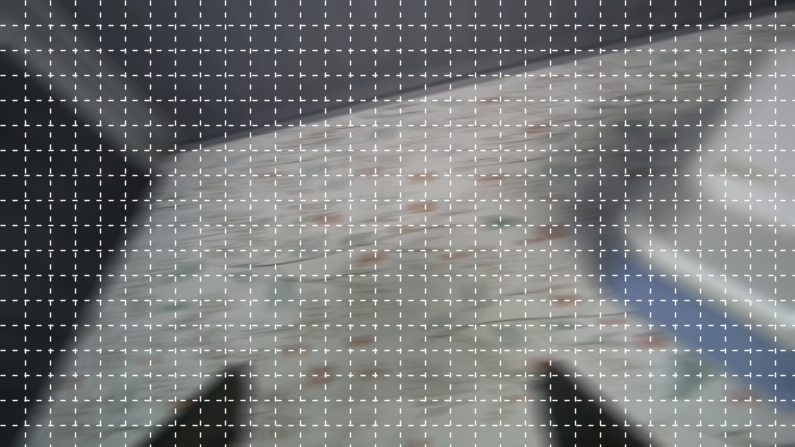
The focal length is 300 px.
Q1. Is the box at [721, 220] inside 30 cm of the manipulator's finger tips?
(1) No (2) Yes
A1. 2

